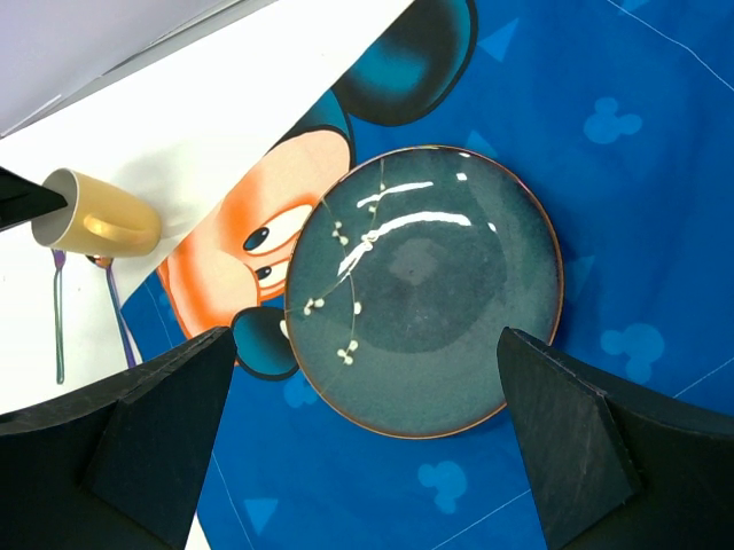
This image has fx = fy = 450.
- the plate located at 424,287 depth value: 340 mm.
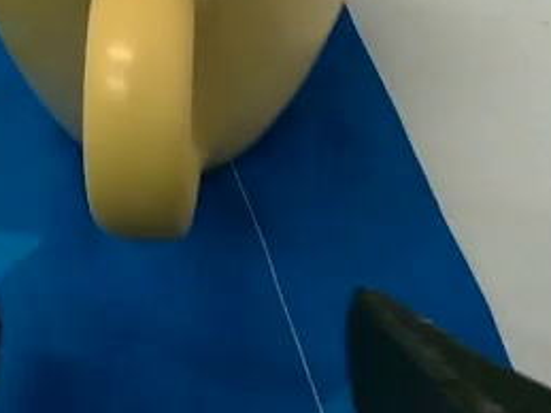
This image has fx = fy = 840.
- the spot at 303,43 depth value: 155 mm.
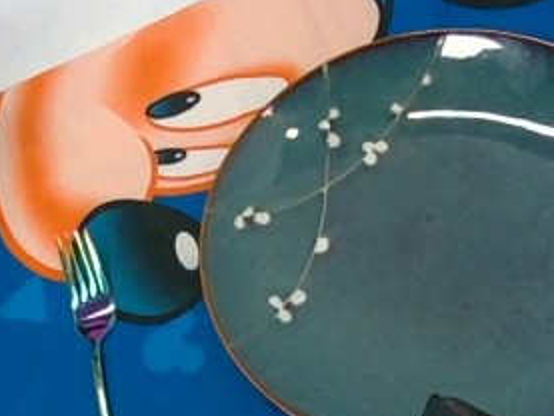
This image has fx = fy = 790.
- the spot at 73,1 depth value: 534 mm.
